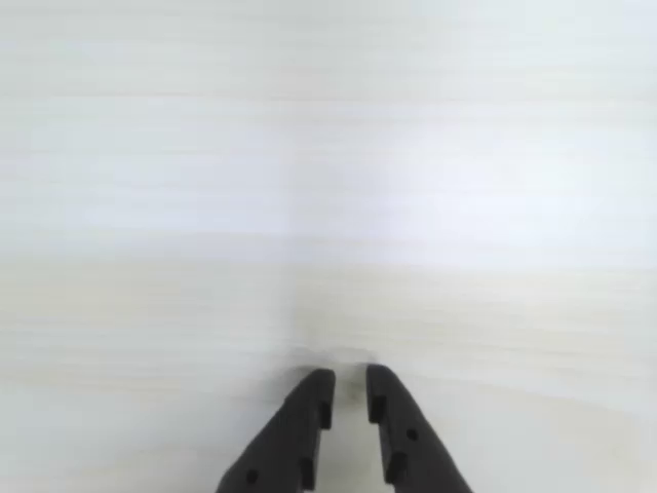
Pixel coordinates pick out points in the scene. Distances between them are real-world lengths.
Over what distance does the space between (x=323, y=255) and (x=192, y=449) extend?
0.088 metres

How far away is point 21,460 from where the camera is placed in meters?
0.139

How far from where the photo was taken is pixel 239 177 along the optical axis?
0.433 feet

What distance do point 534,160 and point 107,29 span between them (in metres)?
0.164

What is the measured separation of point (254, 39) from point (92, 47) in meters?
0.062

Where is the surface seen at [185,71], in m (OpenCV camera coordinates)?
(-0.043, -0.074, 0.133)

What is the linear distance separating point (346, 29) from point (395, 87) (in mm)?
28

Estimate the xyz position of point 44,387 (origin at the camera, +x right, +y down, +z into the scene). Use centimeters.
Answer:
(-9.9, 4.6, 13.8)

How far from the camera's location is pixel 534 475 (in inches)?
5.01

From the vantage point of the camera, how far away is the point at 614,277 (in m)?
0.123

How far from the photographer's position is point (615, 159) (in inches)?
4.82

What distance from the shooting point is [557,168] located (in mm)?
124

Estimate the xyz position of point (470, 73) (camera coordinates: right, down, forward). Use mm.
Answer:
(60, -69, 126)

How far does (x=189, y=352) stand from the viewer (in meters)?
0.134

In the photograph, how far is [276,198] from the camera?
5.17 inches

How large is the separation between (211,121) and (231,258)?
5.1 cm

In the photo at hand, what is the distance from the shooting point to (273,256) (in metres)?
0.132
